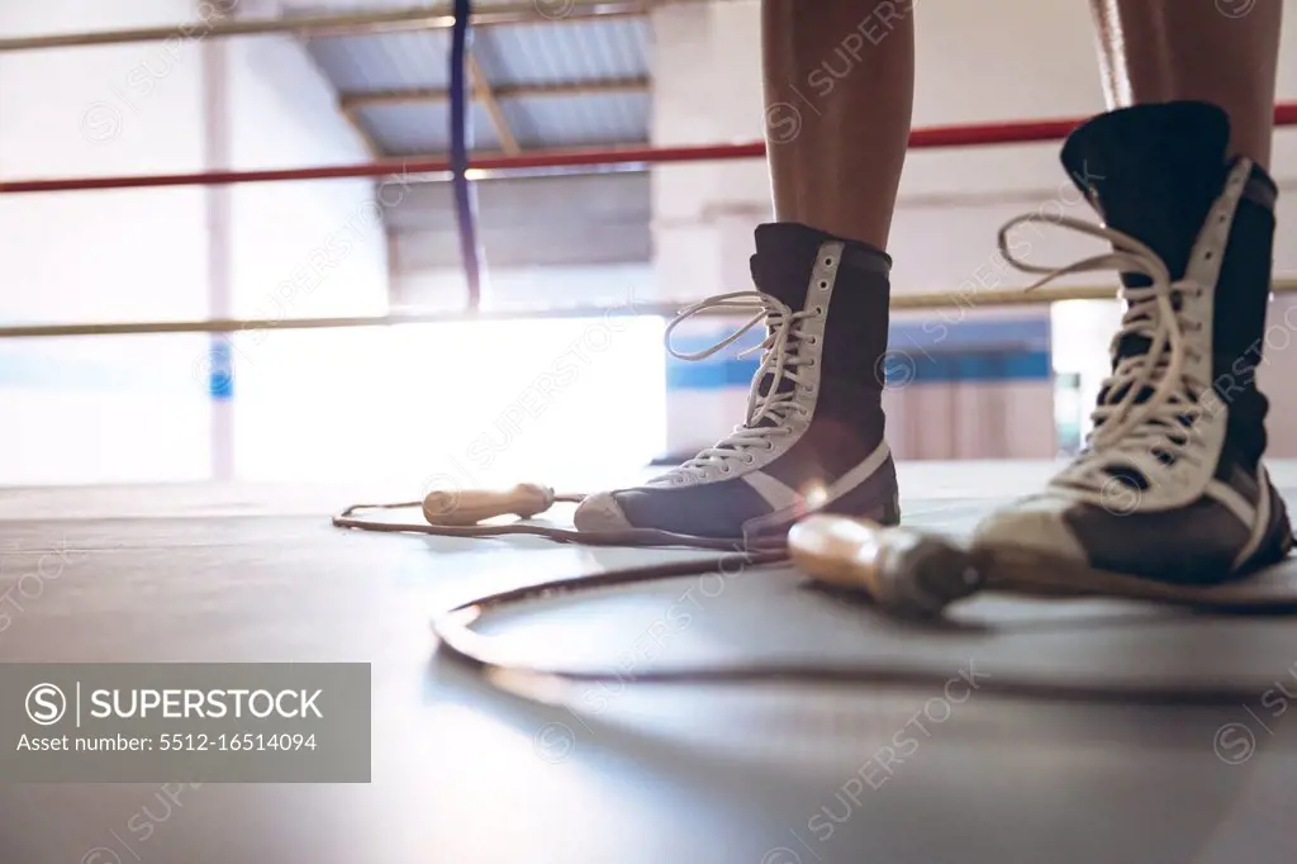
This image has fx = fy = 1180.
For this photo, is the boot tongue near (1150, 185) or the black boxing boot near (788, 406) closer to the camera?
=> boot tongue
Does the gap between the lens and the wooden jump rope handle near (883, 563) exceed 2000mm?
=> no
If I'm looking through this camera, how far away is point (872, 114)? Answer in mm.
=> 899
Quick one: point (218, 701) nearer the lens than point (1059, 532)?
=> yes
What's the range from the camera to point (1248, 34)? Answer in mm.
=> 741
Find the real distance, not the image one, between the black boxing boot near (788, 406) and the boot tongue near (1150, 185). Answer in mm.
=> 289
